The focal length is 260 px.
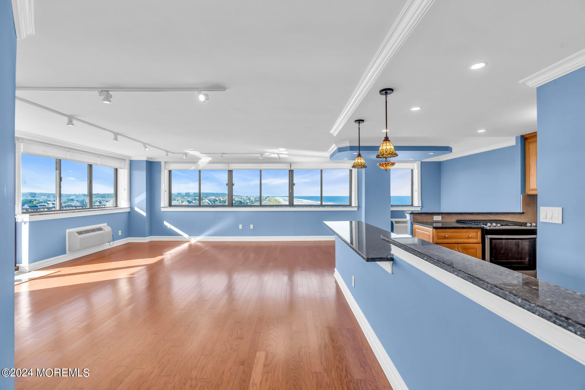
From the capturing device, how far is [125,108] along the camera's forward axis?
9.94ft

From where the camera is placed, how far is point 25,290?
11.4ft

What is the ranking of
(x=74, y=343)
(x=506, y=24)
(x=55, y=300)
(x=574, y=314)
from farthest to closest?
1. (x=55, y=300)
2. (x=74, y=343)
3. (x=506, y=24)
4. (x=574, y=314)

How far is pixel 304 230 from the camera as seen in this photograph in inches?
277

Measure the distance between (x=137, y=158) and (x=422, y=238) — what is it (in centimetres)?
683

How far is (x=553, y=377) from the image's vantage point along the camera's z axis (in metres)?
0.68

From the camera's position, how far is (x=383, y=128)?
12.2 ft

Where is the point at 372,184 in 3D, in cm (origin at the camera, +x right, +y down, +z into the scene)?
(191, -26, 612)

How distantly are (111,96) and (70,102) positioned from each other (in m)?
0.65

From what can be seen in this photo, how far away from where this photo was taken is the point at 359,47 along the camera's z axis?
1.81 m

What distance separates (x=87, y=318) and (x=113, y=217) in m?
4.27

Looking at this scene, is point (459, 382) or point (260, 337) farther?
point (260, 337)

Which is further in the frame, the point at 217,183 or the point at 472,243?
the point at 217,183

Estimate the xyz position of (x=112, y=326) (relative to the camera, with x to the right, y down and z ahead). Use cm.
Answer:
(-178, 131, 254)

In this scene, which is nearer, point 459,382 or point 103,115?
point 459,382

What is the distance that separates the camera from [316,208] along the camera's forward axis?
23.1 feet

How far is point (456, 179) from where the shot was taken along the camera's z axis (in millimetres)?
6336

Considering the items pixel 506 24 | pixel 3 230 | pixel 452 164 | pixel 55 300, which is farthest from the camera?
pixel 452 164

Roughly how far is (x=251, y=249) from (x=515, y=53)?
5.45m

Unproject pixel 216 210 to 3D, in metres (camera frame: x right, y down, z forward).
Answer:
(-2.07, 0.41, 7.00)

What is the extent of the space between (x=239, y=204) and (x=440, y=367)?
6.53 m

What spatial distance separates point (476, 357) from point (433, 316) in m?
0.31

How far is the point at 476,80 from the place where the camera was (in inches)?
85.4
